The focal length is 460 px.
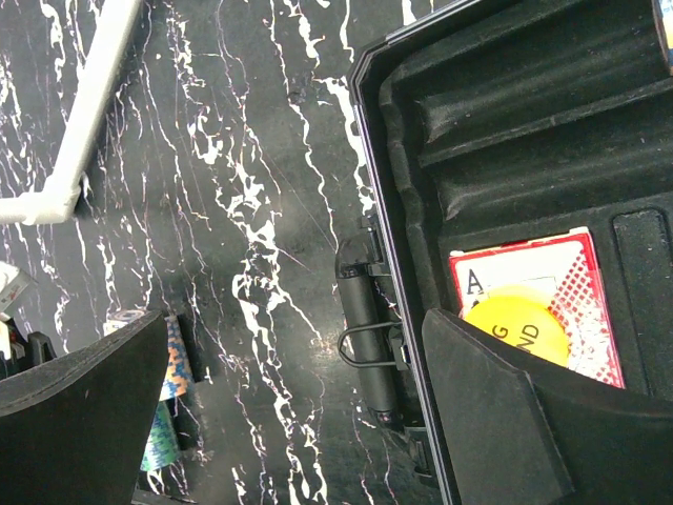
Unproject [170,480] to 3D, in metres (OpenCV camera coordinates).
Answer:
(-0.174, 0.238, 0.460)

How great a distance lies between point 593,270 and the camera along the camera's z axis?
0.212m

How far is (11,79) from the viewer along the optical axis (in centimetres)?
51.3

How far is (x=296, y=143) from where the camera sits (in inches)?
12.59

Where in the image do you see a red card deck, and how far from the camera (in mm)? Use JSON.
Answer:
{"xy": [595, 334], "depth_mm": 214}

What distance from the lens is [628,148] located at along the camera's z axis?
21.7cm

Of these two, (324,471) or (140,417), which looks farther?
(324,471)

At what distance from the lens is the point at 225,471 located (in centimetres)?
41.2

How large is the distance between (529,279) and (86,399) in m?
0.199

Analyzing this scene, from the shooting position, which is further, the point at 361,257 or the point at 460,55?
the point at 361,257

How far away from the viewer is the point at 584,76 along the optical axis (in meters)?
0.221

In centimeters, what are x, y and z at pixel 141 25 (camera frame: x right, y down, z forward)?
(-16.9, -19.6, 38.2)

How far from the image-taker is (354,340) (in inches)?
11.63

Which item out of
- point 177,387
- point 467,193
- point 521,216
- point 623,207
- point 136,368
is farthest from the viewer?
point 177,387

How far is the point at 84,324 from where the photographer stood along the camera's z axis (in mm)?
505

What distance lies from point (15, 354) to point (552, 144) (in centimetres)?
41.8

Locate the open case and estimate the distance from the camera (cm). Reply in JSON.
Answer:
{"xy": [529, 137], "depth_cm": 23.0}

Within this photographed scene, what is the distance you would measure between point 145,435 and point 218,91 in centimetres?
29.2

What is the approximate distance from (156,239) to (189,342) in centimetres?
10.1
